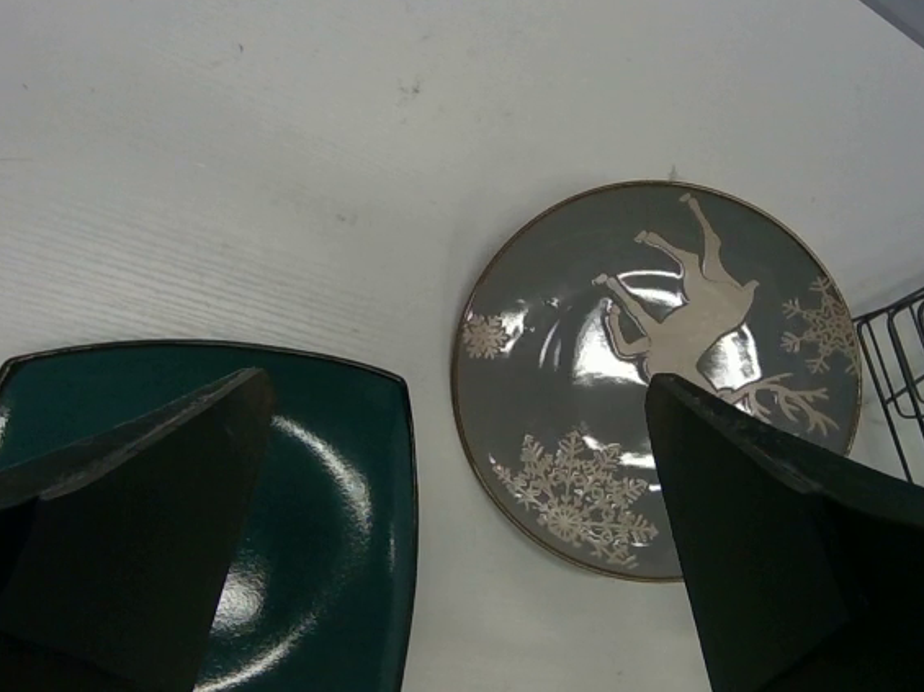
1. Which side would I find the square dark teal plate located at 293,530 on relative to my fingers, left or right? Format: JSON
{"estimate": "left"}
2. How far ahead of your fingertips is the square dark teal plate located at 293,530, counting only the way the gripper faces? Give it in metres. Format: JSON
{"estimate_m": 0.023}
